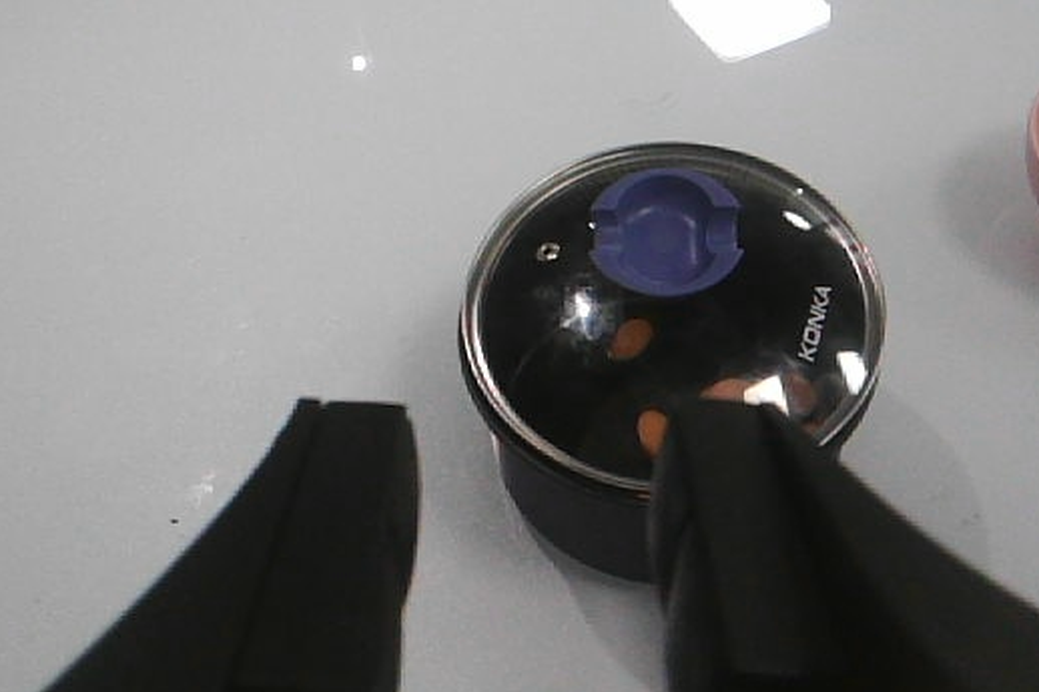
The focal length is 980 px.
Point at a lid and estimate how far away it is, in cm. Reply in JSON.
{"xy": [656, 275], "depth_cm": 36.1}
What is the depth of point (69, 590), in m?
0.446
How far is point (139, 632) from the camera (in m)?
0.075
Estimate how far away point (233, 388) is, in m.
0.512
